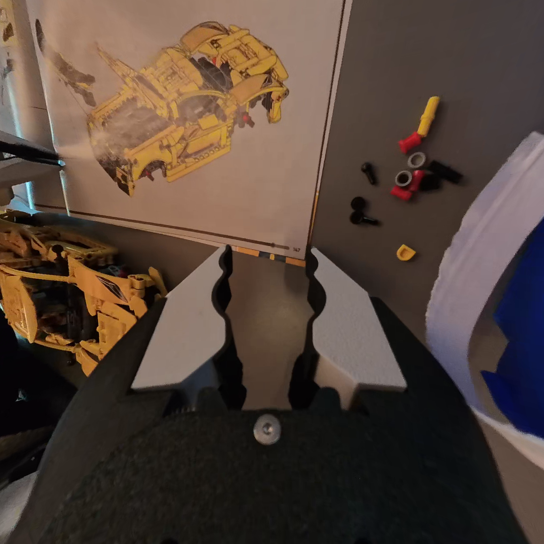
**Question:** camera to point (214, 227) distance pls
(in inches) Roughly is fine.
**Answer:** 7

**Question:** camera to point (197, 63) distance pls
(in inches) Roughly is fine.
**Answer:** 6

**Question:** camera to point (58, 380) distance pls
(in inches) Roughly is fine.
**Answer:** 15

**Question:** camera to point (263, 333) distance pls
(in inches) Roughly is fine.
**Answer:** 7

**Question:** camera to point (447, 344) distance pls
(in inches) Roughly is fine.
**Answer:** 3

